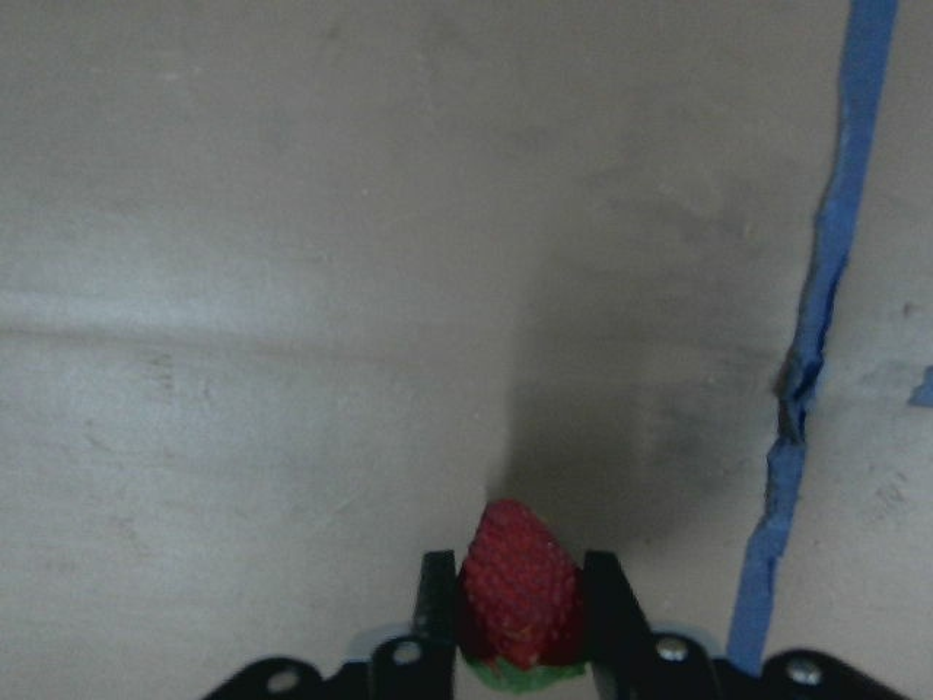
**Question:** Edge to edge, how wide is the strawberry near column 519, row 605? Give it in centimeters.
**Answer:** 2.6 cm

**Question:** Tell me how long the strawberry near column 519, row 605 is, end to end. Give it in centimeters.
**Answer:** 3.7 cm

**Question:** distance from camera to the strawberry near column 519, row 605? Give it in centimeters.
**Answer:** 13.7 cm

